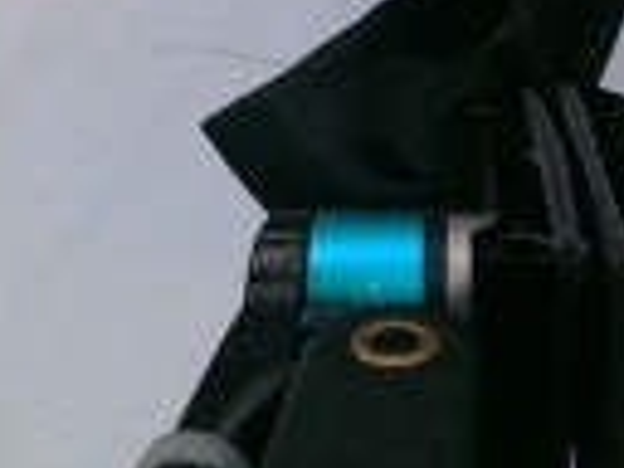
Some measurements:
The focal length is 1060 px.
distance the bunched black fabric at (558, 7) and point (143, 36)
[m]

About 0.285 meters.

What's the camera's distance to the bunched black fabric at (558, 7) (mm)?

About 91 millimeters.

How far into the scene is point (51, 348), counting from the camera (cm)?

About 29.6 centimeters.

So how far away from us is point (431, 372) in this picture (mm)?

About 65 millimeters.

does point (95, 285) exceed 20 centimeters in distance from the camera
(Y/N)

Y.

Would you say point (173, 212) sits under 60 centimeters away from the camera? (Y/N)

Y.

